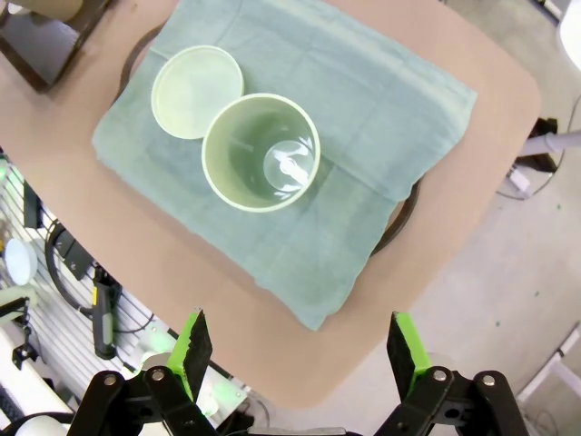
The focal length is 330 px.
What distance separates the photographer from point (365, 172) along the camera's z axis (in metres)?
0.374

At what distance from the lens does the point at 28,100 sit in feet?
1.426

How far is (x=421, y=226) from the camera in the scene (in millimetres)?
380

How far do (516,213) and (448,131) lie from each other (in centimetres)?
114.8

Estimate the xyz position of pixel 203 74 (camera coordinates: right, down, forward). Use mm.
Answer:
(-106, -177, 348)

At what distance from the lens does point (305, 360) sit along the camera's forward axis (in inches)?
16.51

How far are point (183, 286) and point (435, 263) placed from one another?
33.1 centimetres

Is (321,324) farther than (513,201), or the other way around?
(513,201)

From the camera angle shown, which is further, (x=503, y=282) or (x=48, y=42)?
(x=503, y=282)

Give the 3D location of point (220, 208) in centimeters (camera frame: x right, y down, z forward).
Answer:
(-9.1, -2.1, 39.4)

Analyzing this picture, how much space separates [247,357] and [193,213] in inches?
8.25

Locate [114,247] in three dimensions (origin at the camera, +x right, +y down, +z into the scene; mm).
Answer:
(-265, 32, 437)

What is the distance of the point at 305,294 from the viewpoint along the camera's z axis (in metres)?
0.394

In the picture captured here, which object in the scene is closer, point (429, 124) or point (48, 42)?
point (429, 124)

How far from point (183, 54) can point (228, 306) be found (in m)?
0.324

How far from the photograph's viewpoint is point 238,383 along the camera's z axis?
0.594 metres

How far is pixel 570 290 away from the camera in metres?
1.177

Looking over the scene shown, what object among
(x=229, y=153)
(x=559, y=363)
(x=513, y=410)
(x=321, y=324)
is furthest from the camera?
(x=559, y=363)

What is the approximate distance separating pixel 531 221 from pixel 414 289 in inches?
46.87

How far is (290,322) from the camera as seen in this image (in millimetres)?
416

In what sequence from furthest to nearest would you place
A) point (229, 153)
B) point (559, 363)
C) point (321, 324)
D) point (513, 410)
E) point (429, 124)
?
1. point (559, 363)
2. point (321, 324)
3. point (429, 124)
4. point (229, 153)
5. point (513, 410)

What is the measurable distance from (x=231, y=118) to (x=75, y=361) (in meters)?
0.781

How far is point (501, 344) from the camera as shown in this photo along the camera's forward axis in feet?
4.125
